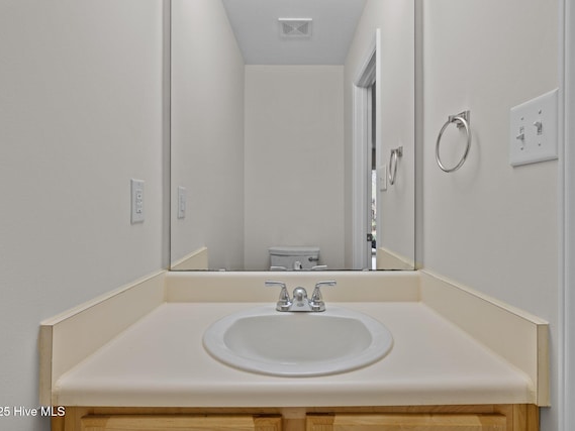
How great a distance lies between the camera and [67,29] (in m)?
0.82

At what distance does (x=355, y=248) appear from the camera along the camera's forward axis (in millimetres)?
1440

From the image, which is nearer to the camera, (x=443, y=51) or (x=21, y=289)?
(x=21, y=289)

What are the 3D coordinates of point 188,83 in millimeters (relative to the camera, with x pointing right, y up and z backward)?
(-326, 436, -1449)

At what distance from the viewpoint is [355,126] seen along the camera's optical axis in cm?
146

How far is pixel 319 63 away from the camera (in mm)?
1444

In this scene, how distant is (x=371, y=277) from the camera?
1380 mm

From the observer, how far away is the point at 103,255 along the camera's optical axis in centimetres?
97

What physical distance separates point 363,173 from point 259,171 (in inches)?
13.8

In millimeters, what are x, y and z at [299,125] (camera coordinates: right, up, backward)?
(40, 298, -1449)

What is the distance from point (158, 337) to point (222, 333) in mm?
151

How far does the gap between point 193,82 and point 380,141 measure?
25.9 inches

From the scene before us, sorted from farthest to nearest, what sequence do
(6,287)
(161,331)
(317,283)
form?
(317,283), (161,331), (6,287)

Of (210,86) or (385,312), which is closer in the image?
(385,312)

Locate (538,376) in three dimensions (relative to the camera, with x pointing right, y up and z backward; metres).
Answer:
(0.43, -0.28, -0.75)

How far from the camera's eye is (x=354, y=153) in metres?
1.47

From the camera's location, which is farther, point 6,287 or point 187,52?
point 187,52

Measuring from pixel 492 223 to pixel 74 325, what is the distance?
33.6 inches

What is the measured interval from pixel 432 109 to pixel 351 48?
0.35m

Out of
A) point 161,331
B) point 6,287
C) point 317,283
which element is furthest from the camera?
point 317,283

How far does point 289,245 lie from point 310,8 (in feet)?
2.58

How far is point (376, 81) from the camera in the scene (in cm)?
146

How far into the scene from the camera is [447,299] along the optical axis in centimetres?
115
